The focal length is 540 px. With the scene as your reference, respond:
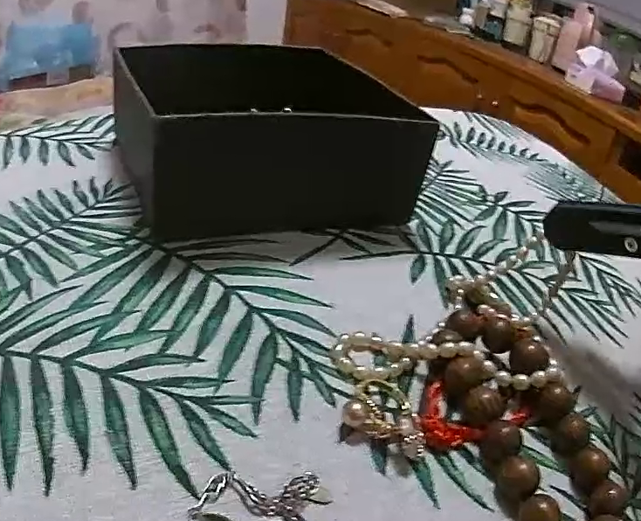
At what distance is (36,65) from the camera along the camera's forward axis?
5.373ft

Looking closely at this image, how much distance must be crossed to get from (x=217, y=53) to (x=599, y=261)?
0.253 metres

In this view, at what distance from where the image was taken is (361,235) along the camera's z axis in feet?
0.829

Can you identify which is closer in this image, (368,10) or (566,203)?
(566,203)

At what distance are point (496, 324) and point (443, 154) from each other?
8.18 inches

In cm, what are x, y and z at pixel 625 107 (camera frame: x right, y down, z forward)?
(83.8, -47.2, 127.9)

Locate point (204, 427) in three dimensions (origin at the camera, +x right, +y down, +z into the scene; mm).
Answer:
(-33, 47, 146)

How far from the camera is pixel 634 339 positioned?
242 millimetres

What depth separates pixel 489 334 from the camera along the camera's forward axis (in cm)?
19.2

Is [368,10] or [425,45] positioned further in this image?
[368,10]

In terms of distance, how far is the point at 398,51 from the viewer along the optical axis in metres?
1.700

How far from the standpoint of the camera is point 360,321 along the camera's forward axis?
200mm

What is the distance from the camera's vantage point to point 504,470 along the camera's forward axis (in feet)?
0.482

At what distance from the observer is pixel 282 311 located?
0.642 feet

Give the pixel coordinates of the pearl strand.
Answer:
(516, 263)

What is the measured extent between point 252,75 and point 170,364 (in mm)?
211

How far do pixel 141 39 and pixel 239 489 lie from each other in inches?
83.19

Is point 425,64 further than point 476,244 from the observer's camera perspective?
Yes
